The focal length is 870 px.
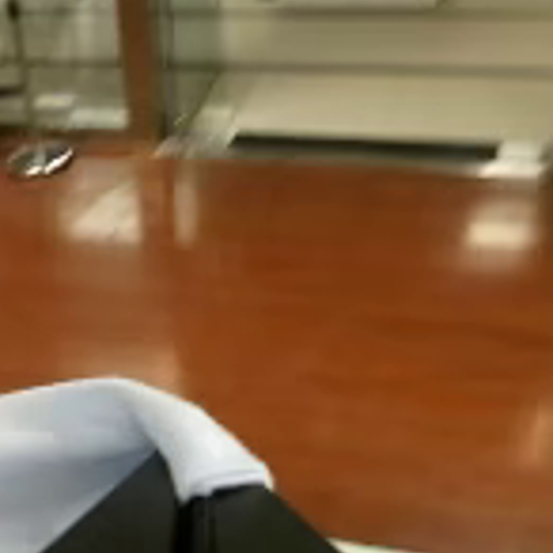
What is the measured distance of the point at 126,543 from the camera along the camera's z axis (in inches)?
5.31

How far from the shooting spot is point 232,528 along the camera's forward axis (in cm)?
14.7

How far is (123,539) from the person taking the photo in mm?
137

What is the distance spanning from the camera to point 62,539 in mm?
136

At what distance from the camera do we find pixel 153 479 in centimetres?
16.7
